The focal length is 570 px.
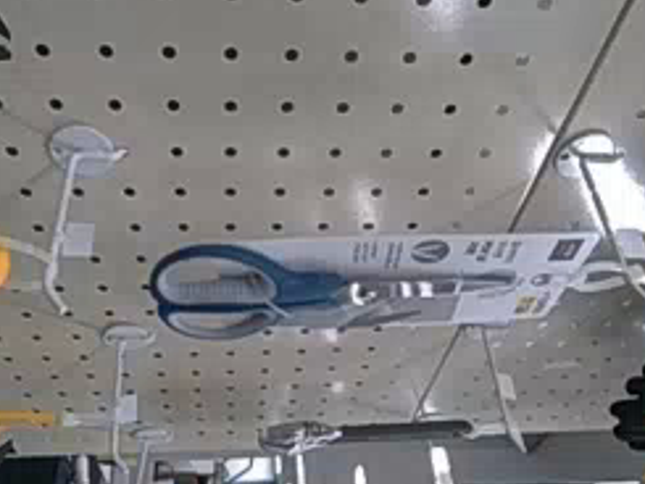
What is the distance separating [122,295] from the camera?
1.271 ft

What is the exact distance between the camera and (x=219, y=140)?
30.4cm

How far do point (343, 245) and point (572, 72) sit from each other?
154mm

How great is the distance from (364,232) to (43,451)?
1.358 ft

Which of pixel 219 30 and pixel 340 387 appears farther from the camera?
pixel 340 387

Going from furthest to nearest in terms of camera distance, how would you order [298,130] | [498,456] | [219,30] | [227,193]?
1. [498,456]
2. [227,193]
3. [298,130]
4. [219,30]

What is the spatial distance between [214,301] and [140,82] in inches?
4.42

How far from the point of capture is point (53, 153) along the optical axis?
293mm

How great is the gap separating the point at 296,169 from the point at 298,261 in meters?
0.080

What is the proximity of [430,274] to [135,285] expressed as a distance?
208 mm

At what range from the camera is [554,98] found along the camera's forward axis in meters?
0.312

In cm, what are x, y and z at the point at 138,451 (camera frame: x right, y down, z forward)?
(-19.1, 21.7, 57.4)

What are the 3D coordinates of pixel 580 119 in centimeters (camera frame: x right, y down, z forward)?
(14.0, -6.7, 32.5)

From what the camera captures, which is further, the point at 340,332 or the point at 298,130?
the point at 340,332

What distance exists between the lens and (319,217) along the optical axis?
0.356 m

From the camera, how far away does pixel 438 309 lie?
300 millimetres

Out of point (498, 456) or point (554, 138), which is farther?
point (498, 456)

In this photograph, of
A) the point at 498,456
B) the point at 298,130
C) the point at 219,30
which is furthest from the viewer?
the point at 498,456

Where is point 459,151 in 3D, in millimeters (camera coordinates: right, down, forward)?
(77, -51, 331)

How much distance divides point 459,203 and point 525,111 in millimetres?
70

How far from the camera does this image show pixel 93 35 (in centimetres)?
25.2

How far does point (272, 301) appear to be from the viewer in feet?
0.880

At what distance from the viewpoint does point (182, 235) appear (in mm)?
352
